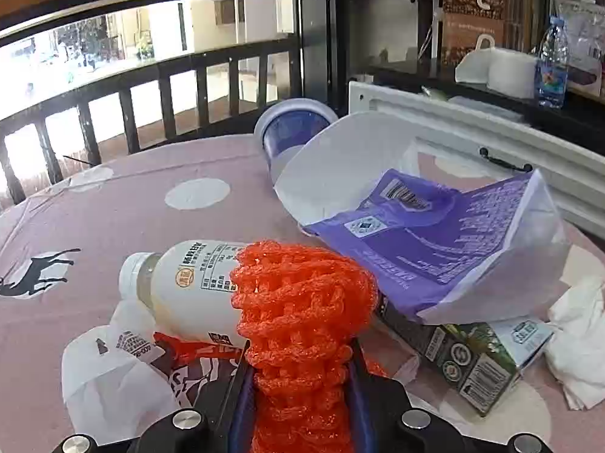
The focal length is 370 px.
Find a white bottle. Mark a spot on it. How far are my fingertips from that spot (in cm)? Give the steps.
Where the fingertips would meet: pixel (302, 352), depth ≈ 13.1 cm
White bottle: pixel (185, 284), depth ≈ 19.2 cm
Forward = object depth − fingertip depth = 19.2 − 13.1 = 6.1 cm
Right of the fingertips ≈ -6.2 cm
Down from the fingertips ≈ -1.9 cm
Total distance = √(forward² + right² + down²) = √(6.1² + (-6.2)² + (-1.9)²) = 8.9 cm
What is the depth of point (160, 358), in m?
0.188
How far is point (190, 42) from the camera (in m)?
1.094
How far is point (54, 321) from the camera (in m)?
0.241
